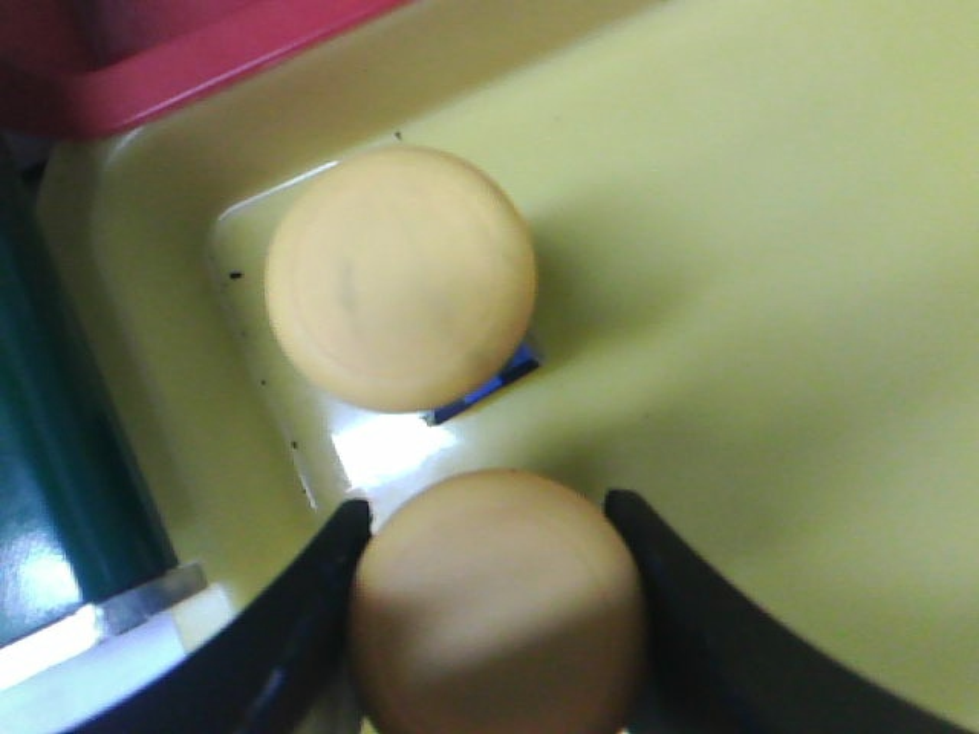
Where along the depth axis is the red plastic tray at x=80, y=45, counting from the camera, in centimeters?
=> ~18.4 cm
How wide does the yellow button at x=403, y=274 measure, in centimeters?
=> ~3.7 cm
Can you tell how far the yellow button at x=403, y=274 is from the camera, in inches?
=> ~4.0 in
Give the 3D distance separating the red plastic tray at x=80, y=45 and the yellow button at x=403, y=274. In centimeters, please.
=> ~13.7 cm
